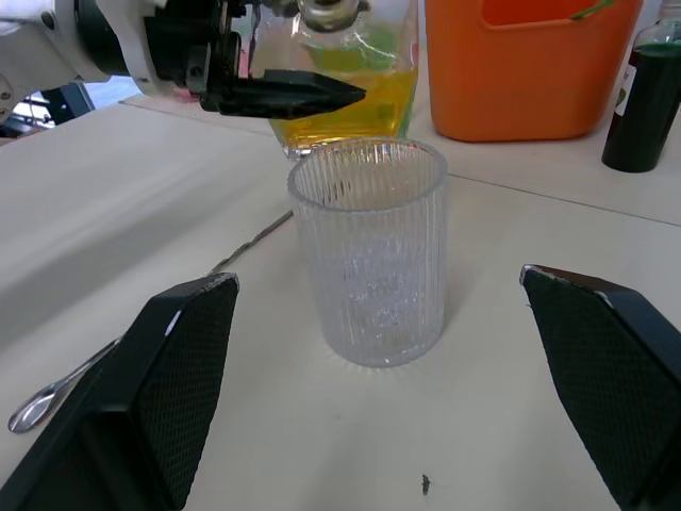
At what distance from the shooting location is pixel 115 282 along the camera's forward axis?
0.927 ft

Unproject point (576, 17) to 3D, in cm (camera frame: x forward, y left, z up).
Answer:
(29.4, -16.8, 16.7)

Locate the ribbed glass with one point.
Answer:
(368, 250)

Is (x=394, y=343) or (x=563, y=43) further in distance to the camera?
(x=563, y=43)

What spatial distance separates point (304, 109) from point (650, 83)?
9.27 inches

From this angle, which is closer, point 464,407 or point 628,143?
point 464,407

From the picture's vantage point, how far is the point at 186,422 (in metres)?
0.070

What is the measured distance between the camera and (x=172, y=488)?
6.5 cm

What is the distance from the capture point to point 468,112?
1.180ft

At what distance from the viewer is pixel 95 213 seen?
1.190 feet

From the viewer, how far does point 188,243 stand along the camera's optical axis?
0.309 meters

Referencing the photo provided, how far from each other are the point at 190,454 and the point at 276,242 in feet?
0.755

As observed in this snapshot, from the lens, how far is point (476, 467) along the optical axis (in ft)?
0.535

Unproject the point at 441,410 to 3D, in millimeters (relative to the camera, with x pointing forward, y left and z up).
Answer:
(186, -44, -71)

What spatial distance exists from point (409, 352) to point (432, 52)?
266mm

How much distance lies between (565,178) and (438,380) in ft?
0.697

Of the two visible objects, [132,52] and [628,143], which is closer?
[132,52]

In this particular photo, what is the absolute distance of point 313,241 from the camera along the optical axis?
17.6 centimetres
